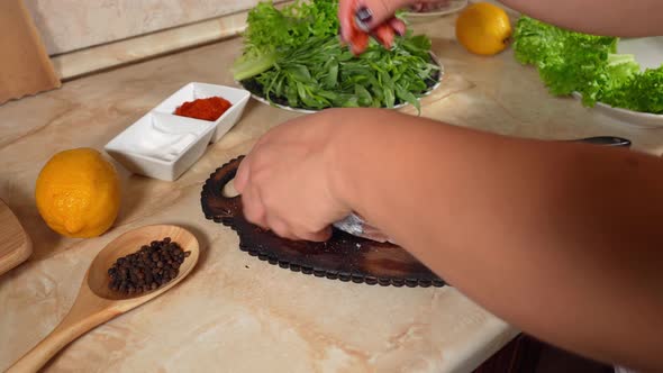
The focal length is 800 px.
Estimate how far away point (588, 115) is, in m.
0.894
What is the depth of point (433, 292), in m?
0.663
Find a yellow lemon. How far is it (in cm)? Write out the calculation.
Position in the image: (79, 193)
Opposite edges: (70, 151), (87, 236)
Size in pixels = √((87 − 70)² + (236 − 151)²) = 87 px
Physical size ≈ 7.4 cm
Depth = focal length × physical size / size in pixels = 800 × 7.4 / 87 = 68.0 cm
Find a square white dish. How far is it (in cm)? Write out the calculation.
Position in the image: (161, 145)
Opposite edges: (108, 153), (214, 133)
Size in pixels = √((214 − 108)² + (153 − 133)²) = 108 px
Physical size ≈ 10.8 cm
Depth = focal length × physical size / size in pixels = 800 × 10.8 / 108 = 80.0 cm
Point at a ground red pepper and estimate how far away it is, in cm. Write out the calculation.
Position in the image: (205, 108)
Opposite edges: (175, 111), (232, 105)
Size in pixels = √((232 − 175)² + (111 − 105)²) = 57 px
Physical size ≈ 5.9 cm
Depth = focal length × physical size / size in pixels = 800 × 5.9 / 57 = 82.8 cm
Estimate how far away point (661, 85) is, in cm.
84.0
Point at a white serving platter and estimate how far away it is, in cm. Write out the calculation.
Position in the image: (393, 108)
Opposite edges: (259, 101), (443, 76)
Size in pixels = √((443 − 259)² + (101 − 76)²) = 186 px
Physical size ≈ 21.7 cm
Depth = focal length × physical size / size in pixels = 800 × 21.7 / 186 = 93.3 cm
